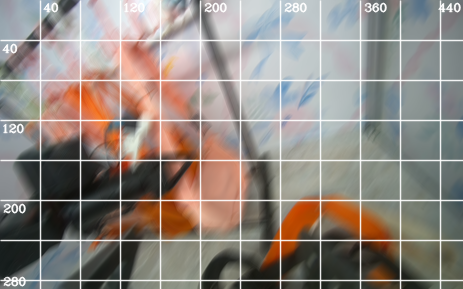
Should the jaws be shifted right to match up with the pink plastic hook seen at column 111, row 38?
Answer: no
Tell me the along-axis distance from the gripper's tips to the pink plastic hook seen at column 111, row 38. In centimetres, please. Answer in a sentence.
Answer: The forward offset of the pink plastic hook seen at column 111, row 38 from the gripper's fingertips along the gripper's pointing direction is 29.5 cm.
